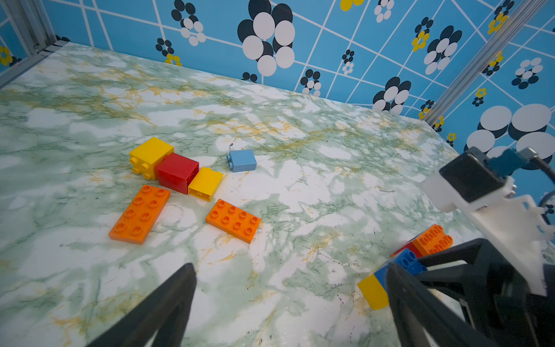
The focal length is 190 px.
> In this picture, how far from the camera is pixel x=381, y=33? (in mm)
589 mm.
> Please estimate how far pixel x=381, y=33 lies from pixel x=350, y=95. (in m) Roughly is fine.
0.19 m.
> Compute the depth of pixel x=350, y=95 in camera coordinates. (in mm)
713 mm.
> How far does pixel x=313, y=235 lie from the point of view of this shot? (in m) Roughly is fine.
0.29 m.
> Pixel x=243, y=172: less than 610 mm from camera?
Yes.
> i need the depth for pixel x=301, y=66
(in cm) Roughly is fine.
60 cm.
